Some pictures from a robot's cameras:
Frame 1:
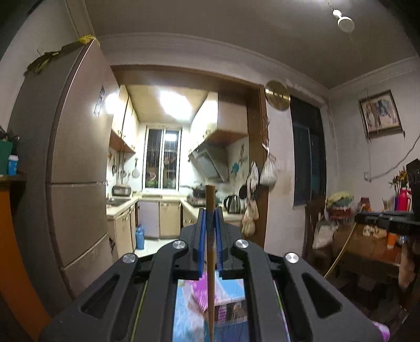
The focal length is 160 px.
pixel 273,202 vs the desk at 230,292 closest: desk at 230,292
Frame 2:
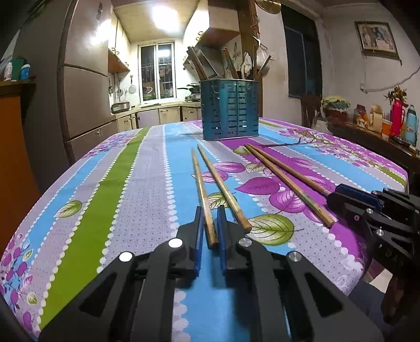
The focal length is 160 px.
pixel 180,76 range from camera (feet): 9.4
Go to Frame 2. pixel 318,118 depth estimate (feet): 4.8
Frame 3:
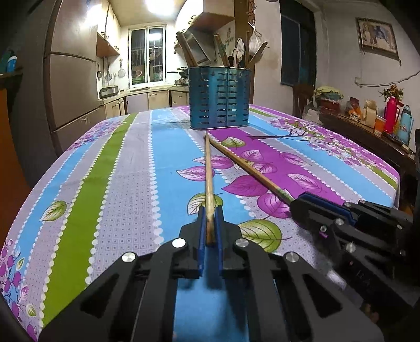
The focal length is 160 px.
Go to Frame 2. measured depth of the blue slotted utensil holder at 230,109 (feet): 1.1
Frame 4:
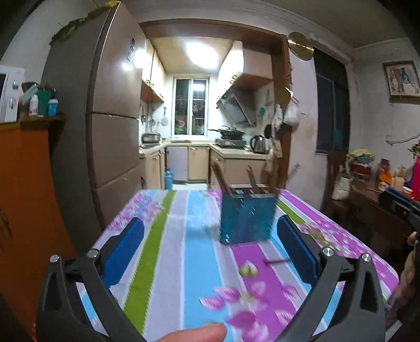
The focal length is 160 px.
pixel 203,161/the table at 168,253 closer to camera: table at 168,253
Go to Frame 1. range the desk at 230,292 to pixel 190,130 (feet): 9.8
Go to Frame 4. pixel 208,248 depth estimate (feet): 1.2
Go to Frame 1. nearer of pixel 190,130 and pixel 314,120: pixel 314,120
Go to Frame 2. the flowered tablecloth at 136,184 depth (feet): 0.6
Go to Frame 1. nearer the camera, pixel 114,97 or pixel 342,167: pixel 114,97
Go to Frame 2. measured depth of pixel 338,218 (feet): 0.4
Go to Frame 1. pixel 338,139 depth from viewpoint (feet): 5.7
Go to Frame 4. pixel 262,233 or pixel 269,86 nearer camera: pixel 262,233
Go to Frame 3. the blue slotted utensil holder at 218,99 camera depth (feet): 1.0
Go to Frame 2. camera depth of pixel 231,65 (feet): 0.9
